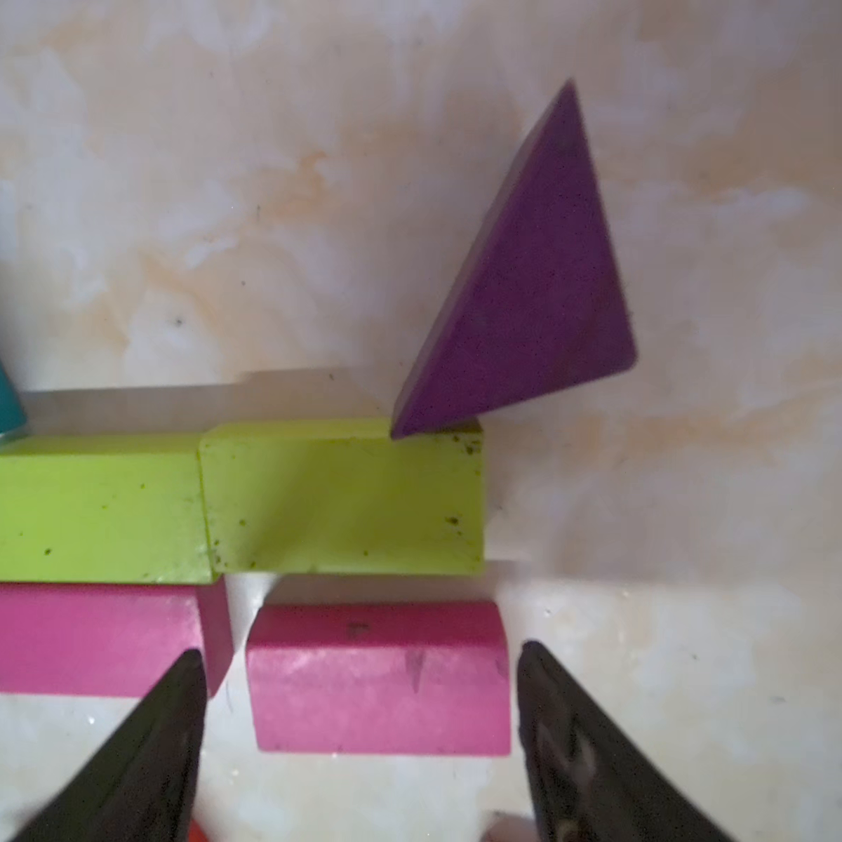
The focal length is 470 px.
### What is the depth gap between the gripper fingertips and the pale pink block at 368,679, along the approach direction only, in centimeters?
0.8cm.

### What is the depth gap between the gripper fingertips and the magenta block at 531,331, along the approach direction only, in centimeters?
1.0cm.

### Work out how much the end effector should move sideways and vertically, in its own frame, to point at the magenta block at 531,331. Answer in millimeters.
Right: 27mm and up: 65mm.

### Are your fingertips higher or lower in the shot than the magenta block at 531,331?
Lower.

